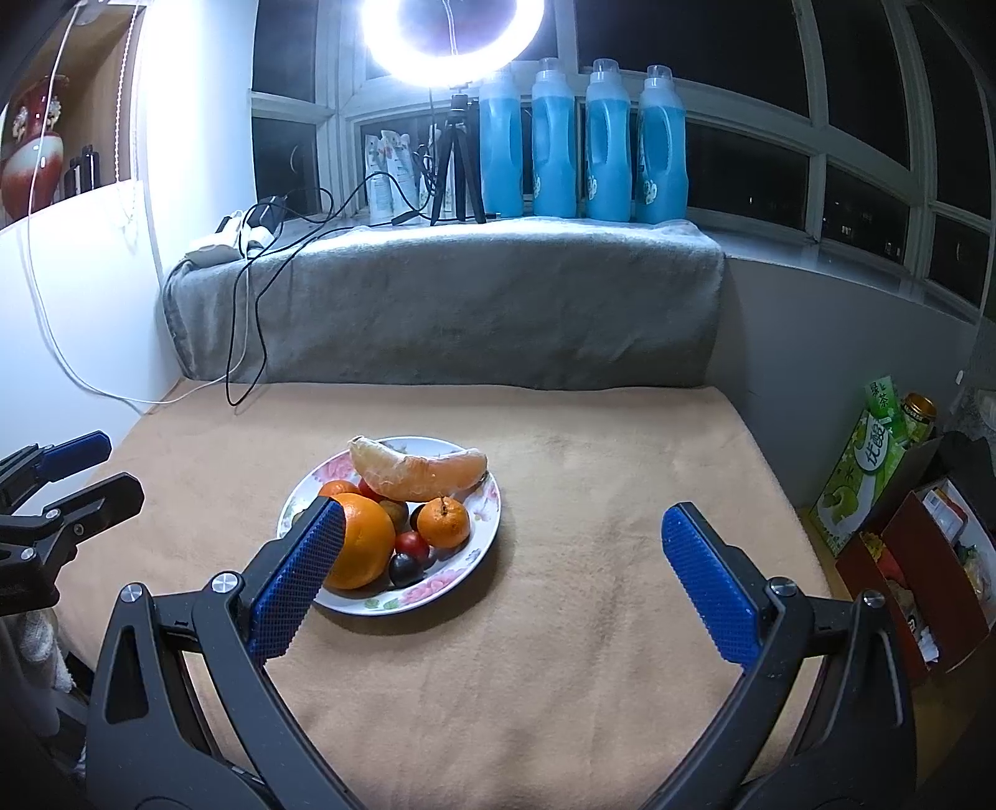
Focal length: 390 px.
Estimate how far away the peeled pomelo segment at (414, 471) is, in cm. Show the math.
True size ~ 10.0 cm
Edge pixels: (353, 465), (480, 479)
Apparent size = sqrt((480 - 353)**2 + (479 - 465)**2) = 128 px
Distance = focal length * true size / apparent size = 390 * 10.0 / 128 = 30.5 cm
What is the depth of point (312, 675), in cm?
17.3
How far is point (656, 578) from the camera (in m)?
0.233
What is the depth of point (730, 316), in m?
0.399
